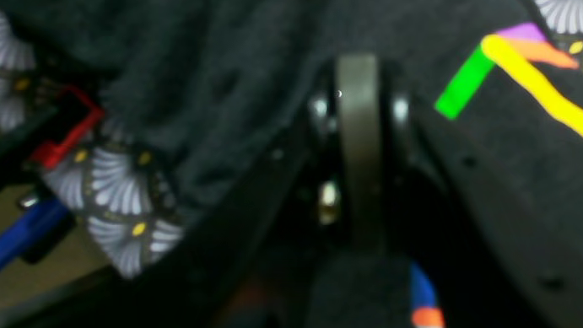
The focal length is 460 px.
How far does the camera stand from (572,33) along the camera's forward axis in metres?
0.16

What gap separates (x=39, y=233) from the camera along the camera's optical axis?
0.727ft

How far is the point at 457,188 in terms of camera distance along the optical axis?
7.2cm

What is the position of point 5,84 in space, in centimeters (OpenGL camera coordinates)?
(-11.1, 3.2, -20.3)

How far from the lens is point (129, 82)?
0.16 meters

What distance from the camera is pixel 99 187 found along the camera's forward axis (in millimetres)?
200

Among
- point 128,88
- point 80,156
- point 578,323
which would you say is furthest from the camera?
point 80,156

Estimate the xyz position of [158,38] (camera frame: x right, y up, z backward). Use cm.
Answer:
(-4.2, 4.1, -15.6)

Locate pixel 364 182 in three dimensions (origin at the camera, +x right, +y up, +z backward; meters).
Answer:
(0.016, -0.004, -0.098)

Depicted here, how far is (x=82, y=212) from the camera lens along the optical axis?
203mm

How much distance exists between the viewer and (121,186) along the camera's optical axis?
0.20m

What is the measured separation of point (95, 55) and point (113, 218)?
7.0 cm

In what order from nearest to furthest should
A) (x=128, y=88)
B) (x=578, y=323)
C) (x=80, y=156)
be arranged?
(x=578, y=323)
(x=128, y=88)
(x=80, y=156)

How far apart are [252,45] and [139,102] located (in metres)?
0.04

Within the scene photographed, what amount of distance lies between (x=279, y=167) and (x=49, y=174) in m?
0.15

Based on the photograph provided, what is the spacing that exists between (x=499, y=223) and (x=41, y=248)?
0.715ft

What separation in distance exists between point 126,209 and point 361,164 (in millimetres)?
129

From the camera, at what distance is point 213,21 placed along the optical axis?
0.510 feet

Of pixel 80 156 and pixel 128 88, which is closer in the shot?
pixel 128 88

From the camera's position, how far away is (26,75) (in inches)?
7.88

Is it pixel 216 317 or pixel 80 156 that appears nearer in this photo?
pixel 216 317
